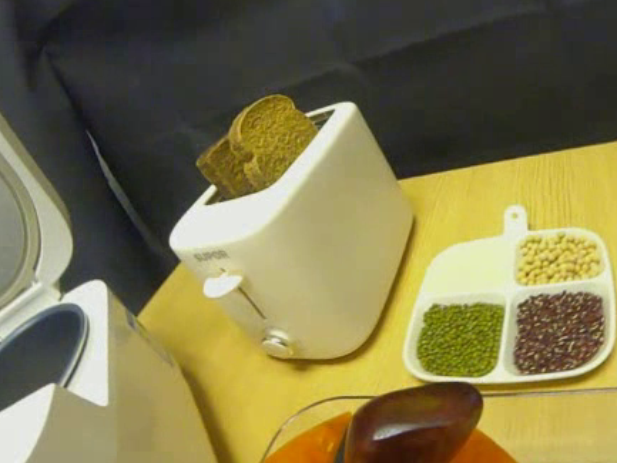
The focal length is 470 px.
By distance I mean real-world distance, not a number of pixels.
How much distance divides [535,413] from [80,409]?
27.3 cm

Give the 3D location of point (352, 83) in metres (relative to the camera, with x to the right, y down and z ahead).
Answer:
(0.060, -0.246, 0.636)

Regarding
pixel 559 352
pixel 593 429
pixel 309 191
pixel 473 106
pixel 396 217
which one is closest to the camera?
pixel 593 429

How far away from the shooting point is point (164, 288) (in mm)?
702

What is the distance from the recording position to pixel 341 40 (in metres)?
0.602

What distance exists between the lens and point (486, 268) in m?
0.374

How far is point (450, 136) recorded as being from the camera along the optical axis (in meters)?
0.631

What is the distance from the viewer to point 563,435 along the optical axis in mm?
226

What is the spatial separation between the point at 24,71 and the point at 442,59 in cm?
80.7

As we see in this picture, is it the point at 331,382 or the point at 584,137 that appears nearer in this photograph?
the point at 331,382

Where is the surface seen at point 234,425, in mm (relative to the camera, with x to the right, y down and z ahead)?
(-73, 198, 378)

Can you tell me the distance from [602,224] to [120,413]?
418 millimetres

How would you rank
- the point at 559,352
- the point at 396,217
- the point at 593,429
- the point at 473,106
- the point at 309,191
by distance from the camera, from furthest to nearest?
the point at 473,106 → the point at 396,217 → the point at 309,191 → the point at 559,352 → the point at 593,429

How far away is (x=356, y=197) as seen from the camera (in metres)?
0.397

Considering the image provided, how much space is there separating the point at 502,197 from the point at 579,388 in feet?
0.911

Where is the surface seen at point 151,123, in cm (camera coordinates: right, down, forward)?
(-29.3, -21.9, 78.4)

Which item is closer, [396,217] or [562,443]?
[562,443]

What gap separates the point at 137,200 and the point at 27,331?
56.0 cm

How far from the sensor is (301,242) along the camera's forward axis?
32.3 cm

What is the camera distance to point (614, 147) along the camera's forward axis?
0.429m

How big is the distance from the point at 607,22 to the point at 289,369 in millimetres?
595

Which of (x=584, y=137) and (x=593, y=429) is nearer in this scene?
(x=593, y=429)

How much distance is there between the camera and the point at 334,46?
610mm
